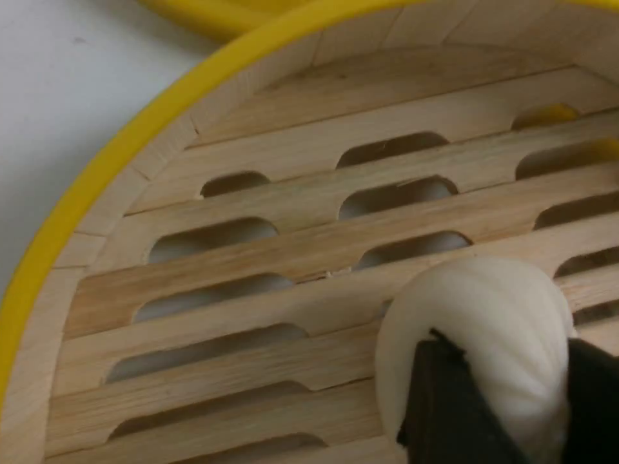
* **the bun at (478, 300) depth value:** 11.2 cm.
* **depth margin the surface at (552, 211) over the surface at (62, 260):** 3.6 cm.
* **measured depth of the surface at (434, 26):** 14.6 cm.
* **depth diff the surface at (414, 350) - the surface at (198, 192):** -3.2 cm.
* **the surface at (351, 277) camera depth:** 15.3 cm.
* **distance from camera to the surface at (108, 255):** 14.5 cm.
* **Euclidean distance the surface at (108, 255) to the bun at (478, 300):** 8.9 cm.
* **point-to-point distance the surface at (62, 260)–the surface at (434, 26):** 10.5 cm.
